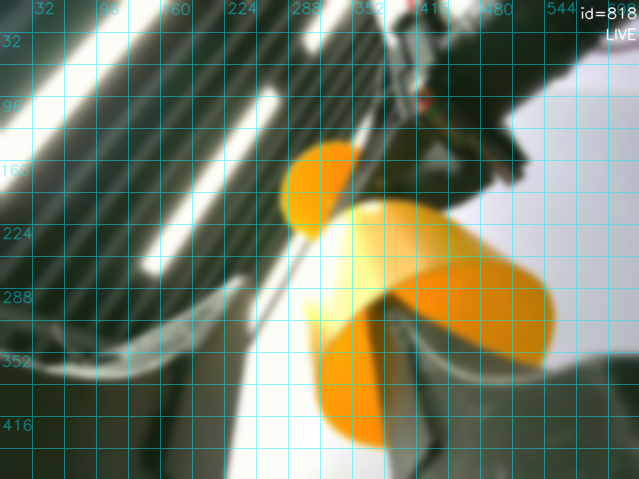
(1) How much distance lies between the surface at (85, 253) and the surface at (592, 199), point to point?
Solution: About 1.75m apart.
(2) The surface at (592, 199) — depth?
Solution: 0.64m or so.
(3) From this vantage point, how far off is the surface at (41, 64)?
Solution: 1.35m or so.
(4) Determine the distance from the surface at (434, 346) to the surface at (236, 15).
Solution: I'd say 2.24m.
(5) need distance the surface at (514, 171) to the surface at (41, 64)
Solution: About 1.67m apart.
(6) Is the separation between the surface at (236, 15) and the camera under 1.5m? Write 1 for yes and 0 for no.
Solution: 0
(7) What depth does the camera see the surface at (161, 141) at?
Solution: It's roughly 1.79m from the lens.
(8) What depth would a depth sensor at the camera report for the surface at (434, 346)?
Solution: About 0.09m from the camera.
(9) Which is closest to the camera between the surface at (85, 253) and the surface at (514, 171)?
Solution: It's the surface at (514, 171).
